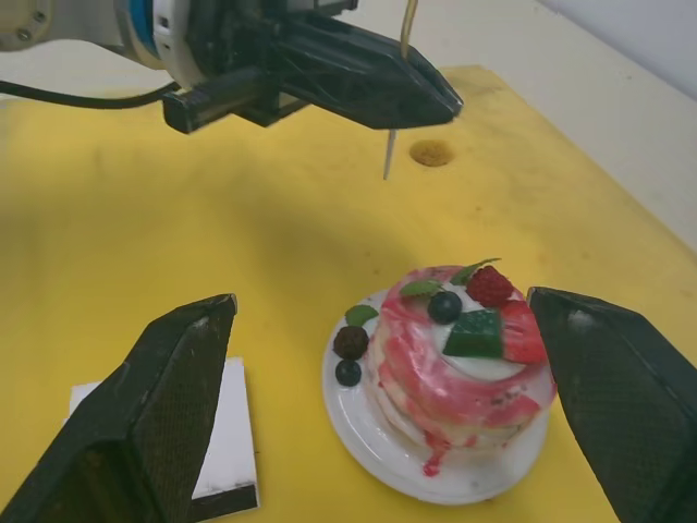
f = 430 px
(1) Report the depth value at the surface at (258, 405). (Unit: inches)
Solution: 9.0 inches from the camera.
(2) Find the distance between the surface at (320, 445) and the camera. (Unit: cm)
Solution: Approximately 22.0 centimetres.
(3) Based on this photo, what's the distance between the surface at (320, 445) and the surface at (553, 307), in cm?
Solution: Approximately 16.4 centimetres.
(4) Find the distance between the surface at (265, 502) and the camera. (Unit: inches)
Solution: Roughly 7.9 inches from the viewpoint.
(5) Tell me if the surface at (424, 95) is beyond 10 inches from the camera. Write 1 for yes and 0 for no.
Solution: 0
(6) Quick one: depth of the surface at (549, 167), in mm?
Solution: Around 387 millimetres.
